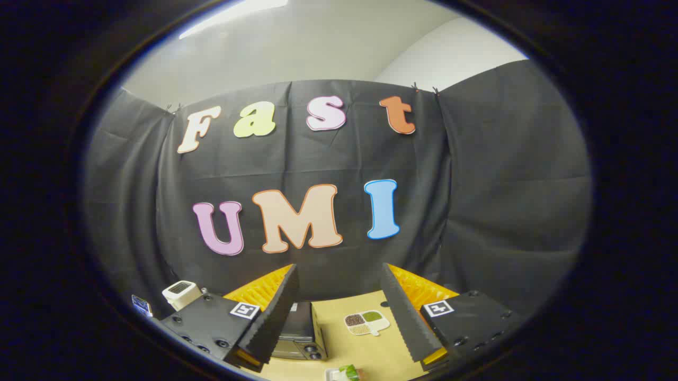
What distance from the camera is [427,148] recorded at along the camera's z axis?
2.863ft

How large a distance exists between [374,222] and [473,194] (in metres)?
0.56

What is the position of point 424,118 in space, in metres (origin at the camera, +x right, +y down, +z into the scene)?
(0.494, -0.559, 0.880)

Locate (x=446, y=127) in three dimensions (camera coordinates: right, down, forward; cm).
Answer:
(65.9, -51.5, 88.0)

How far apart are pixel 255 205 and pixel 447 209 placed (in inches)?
40.01

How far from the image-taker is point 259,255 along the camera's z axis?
696 mm

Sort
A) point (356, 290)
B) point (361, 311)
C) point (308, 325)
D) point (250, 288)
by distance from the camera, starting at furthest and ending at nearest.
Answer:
point (356, 290)
point (361, 311)
point (308, 325)
point (250, 288)

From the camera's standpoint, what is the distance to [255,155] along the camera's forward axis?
70.4cm

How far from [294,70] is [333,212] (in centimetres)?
225.4

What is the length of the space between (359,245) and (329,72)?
2.46 meters

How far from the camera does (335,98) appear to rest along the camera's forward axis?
78.8cm

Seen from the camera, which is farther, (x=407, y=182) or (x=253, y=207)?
(x=407, y=182)

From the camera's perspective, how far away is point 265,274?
2.292 feet

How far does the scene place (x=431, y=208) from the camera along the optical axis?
87.3 cm

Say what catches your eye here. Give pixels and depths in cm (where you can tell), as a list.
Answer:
- light wooden table (381,355)
- white boxy appliance (180,293)
- white divided plate (366,324): 50.2 cm
- dark toaster oven (300,335)

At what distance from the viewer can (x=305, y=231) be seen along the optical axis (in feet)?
2.40

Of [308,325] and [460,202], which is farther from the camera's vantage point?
[460,202]

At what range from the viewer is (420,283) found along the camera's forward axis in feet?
0.33
